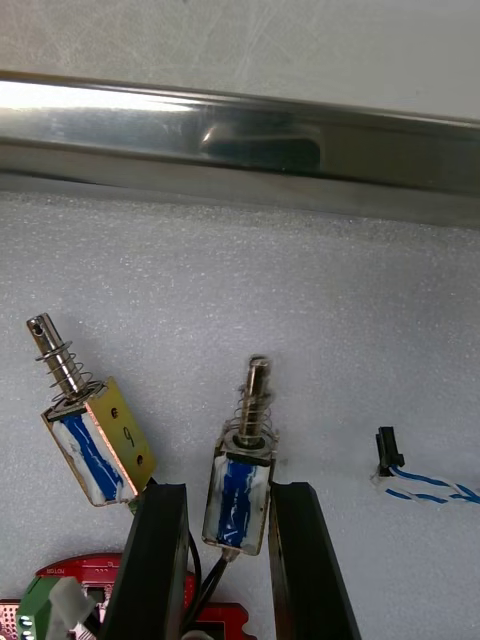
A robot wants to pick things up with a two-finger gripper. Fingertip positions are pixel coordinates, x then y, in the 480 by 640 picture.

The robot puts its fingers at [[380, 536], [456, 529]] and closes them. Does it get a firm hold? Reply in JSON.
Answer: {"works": false, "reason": "misses"}

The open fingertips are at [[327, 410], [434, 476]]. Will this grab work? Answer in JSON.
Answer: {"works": true}

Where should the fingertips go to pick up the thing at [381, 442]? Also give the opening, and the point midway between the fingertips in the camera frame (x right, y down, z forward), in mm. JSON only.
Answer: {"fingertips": [[330, 442], [433, 438]], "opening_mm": 28, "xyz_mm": [42, 36, 108]}

